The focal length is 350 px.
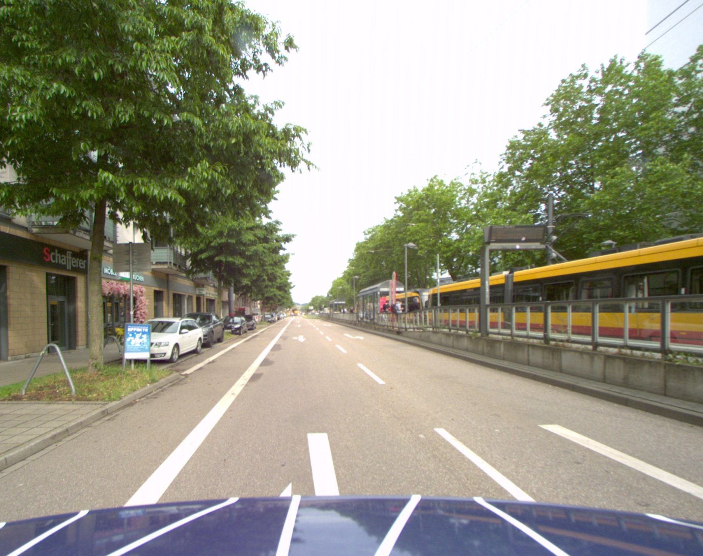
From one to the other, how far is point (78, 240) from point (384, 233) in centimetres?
4837

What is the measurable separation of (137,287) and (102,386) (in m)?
13.3

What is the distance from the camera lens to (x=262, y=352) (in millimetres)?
14623

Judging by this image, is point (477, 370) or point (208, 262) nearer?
point (477, 370)

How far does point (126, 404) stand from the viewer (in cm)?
577

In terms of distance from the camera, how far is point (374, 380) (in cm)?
843

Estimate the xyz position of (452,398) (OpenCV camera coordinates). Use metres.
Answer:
(1.82, 2.25, 6.74)

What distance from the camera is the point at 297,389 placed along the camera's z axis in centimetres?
751

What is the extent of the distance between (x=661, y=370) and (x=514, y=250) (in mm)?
5639

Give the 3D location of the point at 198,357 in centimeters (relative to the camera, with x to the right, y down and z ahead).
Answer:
(-625, 319, 1332)

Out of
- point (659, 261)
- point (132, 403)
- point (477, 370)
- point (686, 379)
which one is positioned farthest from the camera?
point (659, 261)

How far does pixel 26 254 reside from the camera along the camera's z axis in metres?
10.2

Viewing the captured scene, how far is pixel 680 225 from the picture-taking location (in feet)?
103

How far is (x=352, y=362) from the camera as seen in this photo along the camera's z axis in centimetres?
1137

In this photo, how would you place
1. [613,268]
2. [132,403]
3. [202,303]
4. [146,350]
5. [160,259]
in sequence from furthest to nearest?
1. [202,303]
2. [160,259]
3. [613,268]
4. [146,350]
5. [132,403]

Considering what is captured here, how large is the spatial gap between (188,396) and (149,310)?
15382 millimetres

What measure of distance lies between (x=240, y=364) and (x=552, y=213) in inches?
1264

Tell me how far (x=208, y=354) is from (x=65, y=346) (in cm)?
585

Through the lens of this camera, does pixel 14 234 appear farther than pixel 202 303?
No

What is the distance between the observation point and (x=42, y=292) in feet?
35.7

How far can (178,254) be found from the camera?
70.3 ft

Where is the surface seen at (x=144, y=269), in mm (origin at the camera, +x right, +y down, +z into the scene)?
(-5321, -241, 8419)

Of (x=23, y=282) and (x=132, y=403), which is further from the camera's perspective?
(x=23, y=282)
